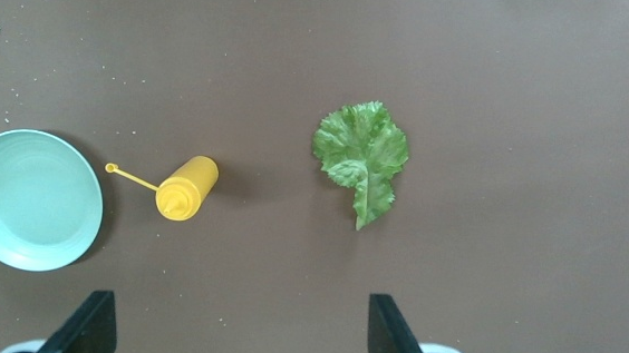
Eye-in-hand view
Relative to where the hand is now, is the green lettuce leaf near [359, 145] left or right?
right
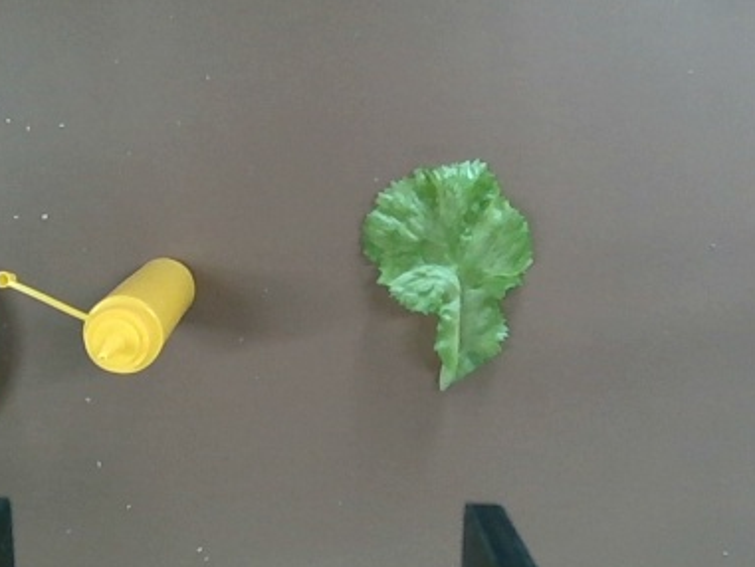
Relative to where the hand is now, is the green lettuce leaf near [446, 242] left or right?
right
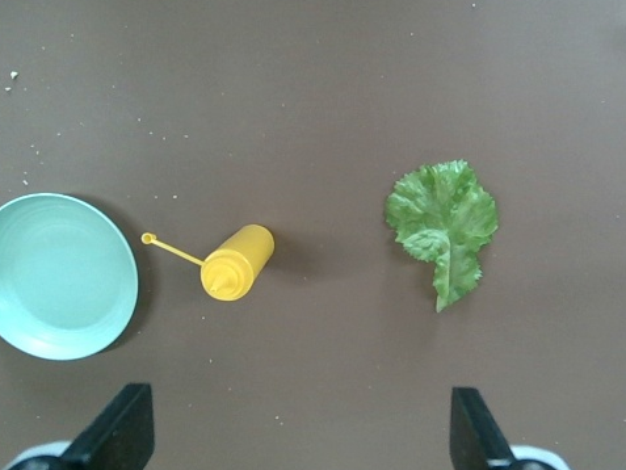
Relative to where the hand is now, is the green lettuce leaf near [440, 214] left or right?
right
